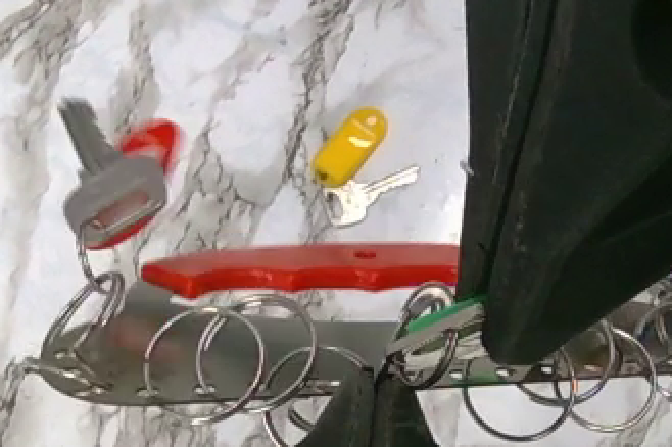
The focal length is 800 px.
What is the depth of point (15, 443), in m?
0.408
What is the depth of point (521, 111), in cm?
8.7
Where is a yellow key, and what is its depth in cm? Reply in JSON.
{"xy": [360, 133], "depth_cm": 41.8}
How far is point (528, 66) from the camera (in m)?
0.082
